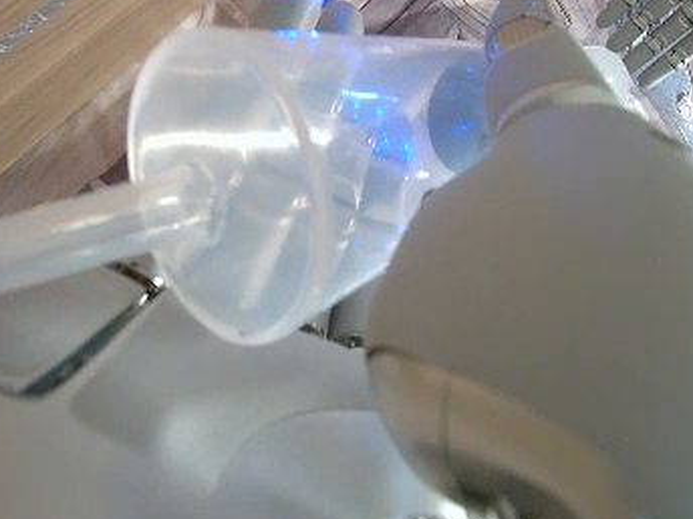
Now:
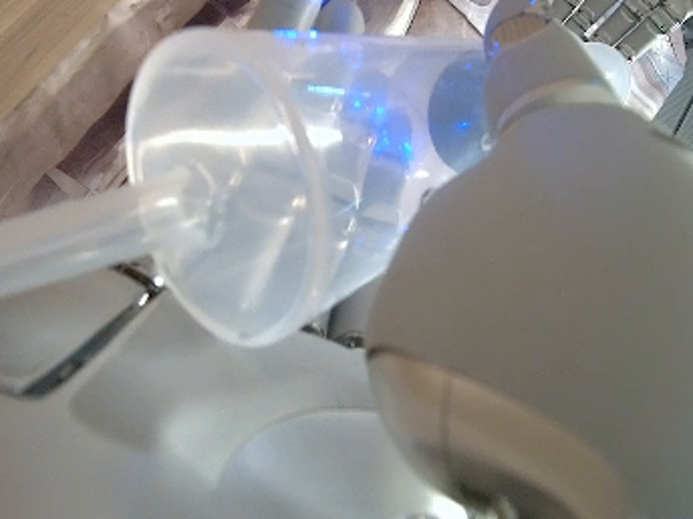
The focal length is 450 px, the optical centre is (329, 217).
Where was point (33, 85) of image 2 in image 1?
[86, 100]
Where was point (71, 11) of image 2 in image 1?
[130, 35]
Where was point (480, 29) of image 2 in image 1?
hidden
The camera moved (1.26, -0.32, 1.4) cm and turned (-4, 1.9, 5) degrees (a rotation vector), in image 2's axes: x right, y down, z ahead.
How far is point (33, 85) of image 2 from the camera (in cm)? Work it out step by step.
In image 1: (86, 100)
Lens distortion: small, but non-square pixels can throw off triangulation
Estimated depth ~ 51.9 cm
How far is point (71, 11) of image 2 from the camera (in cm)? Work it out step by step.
In image 1: (130, 35)
Lens distortion: small, but non-square pixels can throw off triangulation
Estimated depth ~ 46.3 cm
